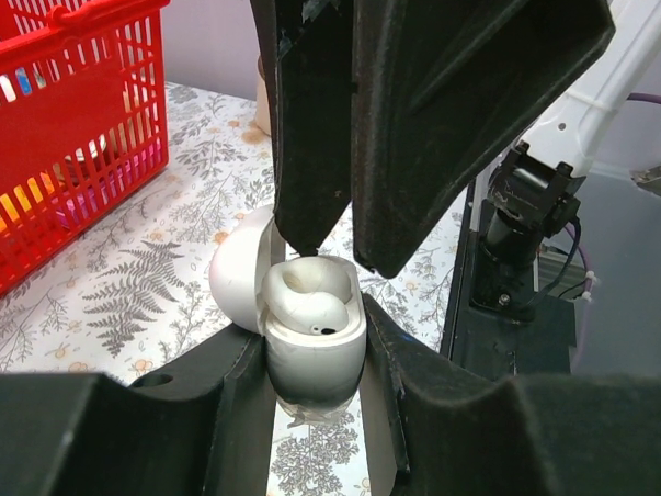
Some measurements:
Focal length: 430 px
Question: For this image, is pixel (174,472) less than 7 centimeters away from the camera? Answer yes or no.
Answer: Yes.

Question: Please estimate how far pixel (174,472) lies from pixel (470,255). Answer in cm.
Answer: 52.9 centimeters.

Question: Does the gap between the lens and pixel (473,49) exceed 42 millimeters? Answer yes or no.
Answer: Yes.

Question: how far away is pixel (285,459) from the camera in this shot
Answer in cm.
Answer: 35.6 centimeters.

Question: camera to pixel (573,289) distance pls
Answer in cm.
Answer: 51.2 centimeters.

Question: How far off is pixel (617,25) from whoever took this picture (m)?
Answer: 0.360 meters.

